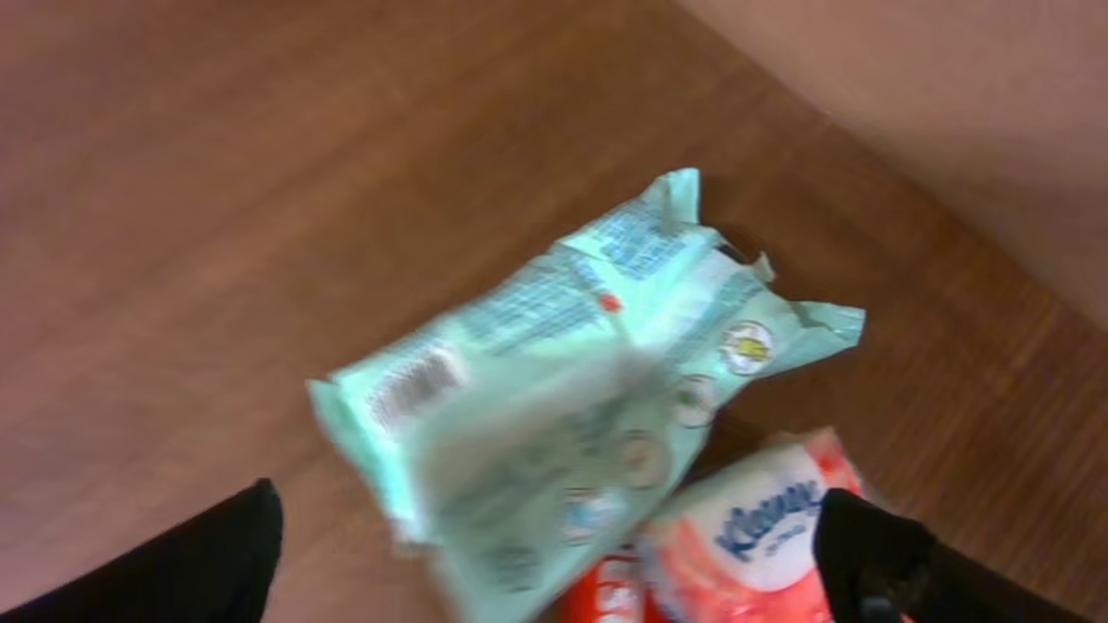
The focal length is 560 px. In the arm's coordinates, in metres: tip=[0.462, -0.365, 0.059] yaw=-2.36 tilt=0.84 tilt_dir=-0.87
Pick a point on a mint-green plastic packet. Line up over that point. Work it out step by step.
Mint-green plastic packet: pixel (516, 424)
Spot straight below the gripper: (526, 527)
Gap right in the image ≈ -0.004 m
Gap up in the image ≈ 0.024 m
Image right, in the arm's axes = (cos(yaw), sin(yaw)) = (cos(-2.36), sin(-2.36)) = (-0.710, -0.704)
Image up, in the arm's axes = (-sin(yaw), cos(yaw)) = (0.704, -0.710)
Move = gap right · image right + gap up · image up = -0.004 · (-0.710, -0.704) + 0.024 · (0.704, -0.710) = (0.020, -0.014) m
Target = tip + move = (0.462, -0.365) + (0.020, -0.014) = (0.482, -0.379) m
Length of the move = √(0.020² + (-0.014)²) = 0.024 m
Lined up before the move (within 0.02 m)? 0.024 ≥ 0.02, so no
